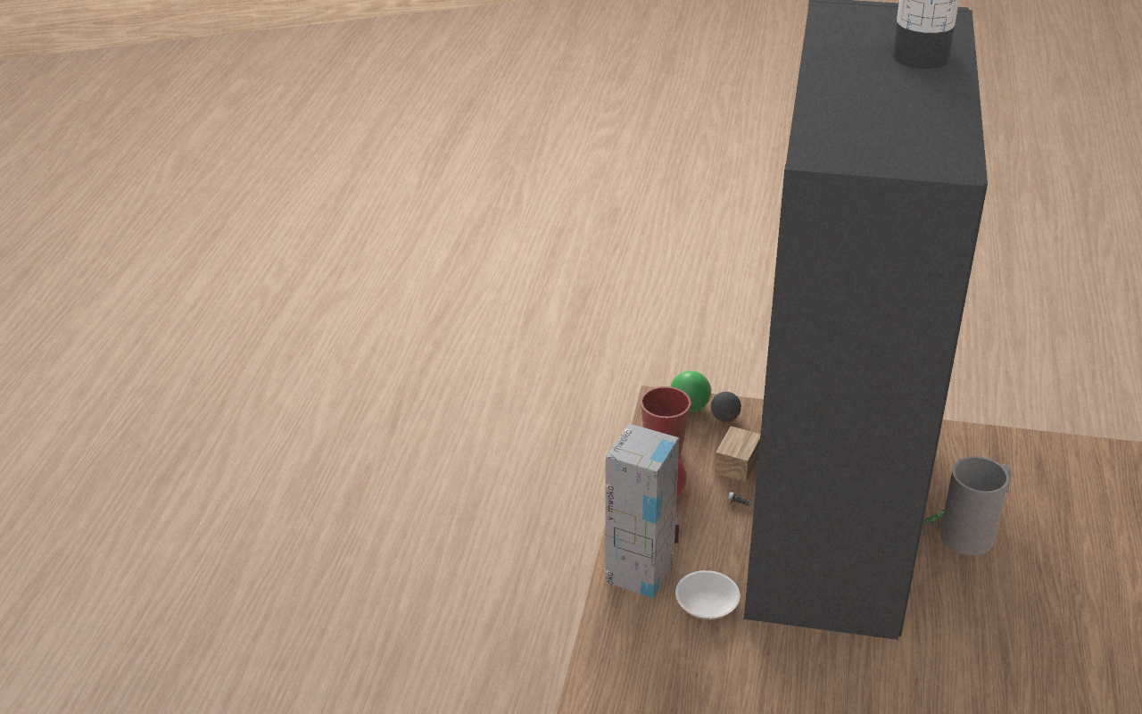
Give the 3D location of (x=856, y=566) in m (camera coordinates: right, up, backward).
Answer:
(0.325, -0.238, -1.581)

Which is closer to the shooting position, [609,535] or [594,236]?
[609,535]

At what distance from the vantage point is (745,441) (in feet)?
6.14

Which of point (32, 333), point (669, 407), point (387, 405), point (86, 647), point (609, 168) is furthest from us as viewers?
point (609, 168)

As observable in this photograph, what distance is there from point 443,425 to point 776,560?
4.727ft

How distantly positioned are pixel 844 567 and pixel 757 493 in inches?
5.62

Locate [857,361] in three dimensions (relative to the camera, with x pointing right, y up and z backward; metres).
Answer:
(0.292, -0.004, -1.413)

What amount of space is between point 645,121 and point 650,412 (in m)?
2.28

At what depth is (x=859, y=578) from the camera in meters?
1.59

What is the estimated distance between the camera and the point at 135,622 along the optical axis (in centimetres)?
251.0

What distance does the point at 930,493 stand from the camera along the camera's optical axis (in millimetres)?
1841

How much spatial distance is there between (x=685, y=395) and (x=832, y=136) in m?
0.58

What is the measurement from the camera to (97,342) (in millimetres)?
3201

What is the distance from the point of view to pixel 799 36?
4.51m

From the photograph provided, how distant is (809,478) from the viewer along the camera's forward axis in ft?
4.98

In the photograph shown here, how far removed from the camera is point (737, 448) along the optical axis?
1.86 meters

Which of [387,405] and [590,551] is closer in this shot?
[590,551]
